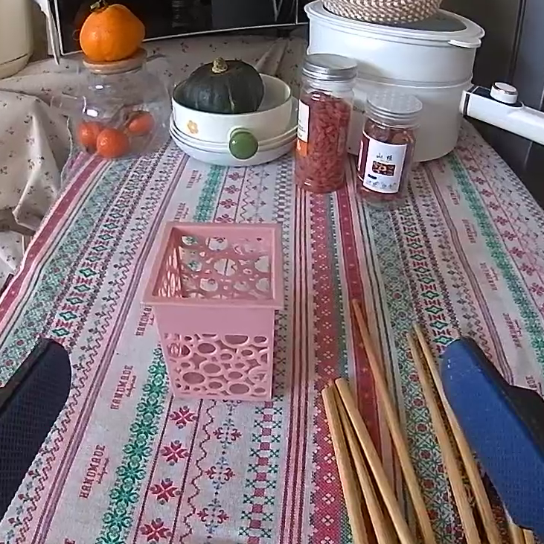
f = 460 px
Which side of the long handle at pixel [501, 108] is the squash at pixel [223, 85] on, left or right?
left
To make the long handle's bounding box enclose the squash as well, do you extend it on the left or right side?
left
